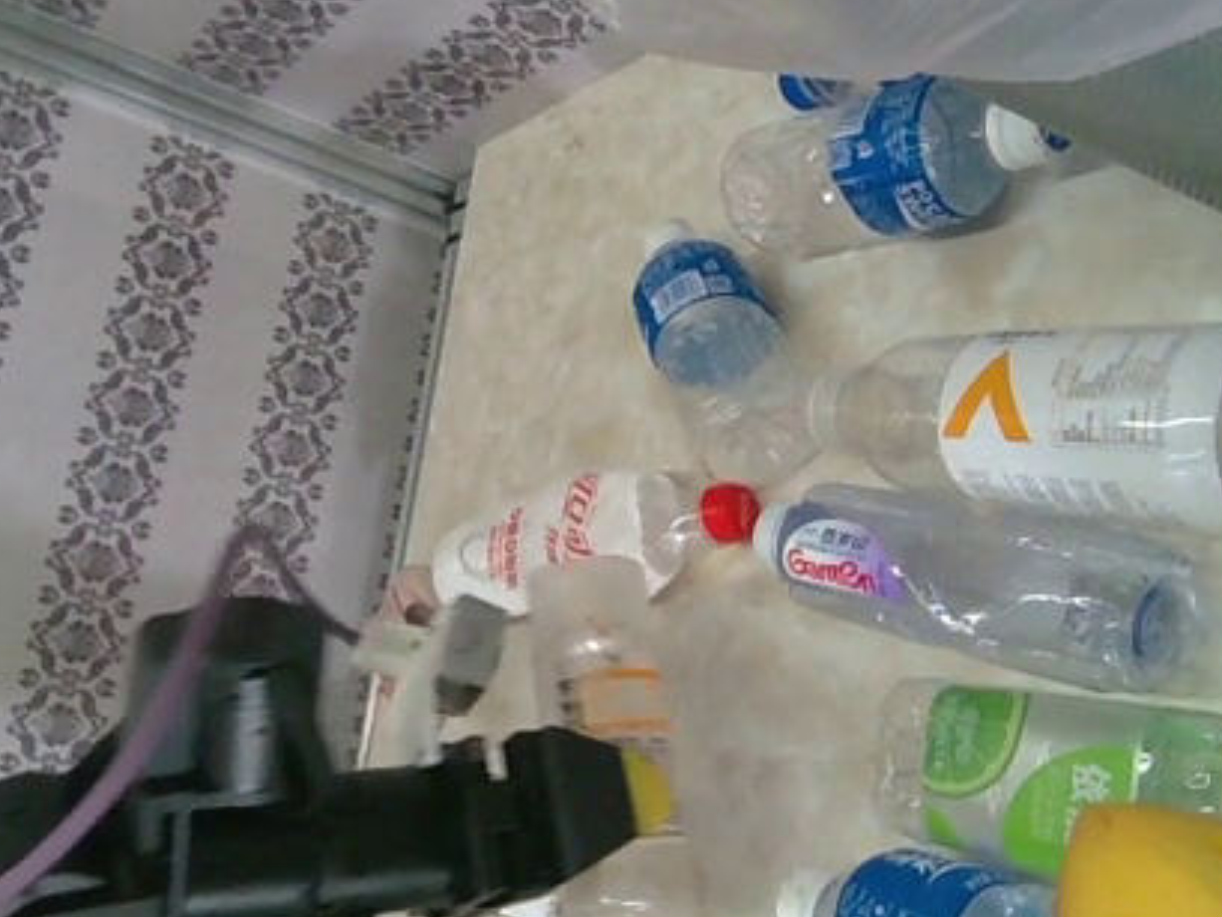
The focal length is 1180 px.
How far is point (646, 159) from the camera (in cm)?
75.0
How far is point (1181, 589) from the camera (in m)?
0.382
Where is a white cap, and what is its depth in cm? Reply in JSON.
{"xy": [1020, 144], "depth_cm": 45.6}
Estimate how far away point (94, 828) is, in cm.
39.5
